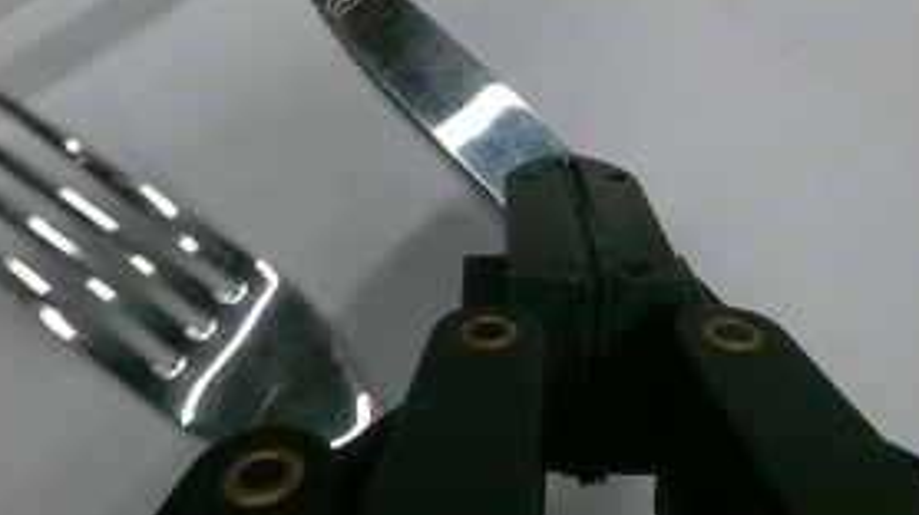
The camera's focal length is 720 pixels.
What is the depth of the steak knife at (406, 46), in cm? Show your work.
True span ≈ 1.4 cm
Opposite edges: (374, 81), (431, 21)
Span in the image = sqrt((431 - 374)^2 + (81 - 21)^2) = 83 px
Depth = focal length * true span / span in the image = 720 * 1.4 / 83 = 12.1 cm
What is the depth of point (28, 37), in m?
0.12
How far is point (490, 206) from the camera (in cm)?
10.4
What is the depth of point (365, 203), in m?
0.12
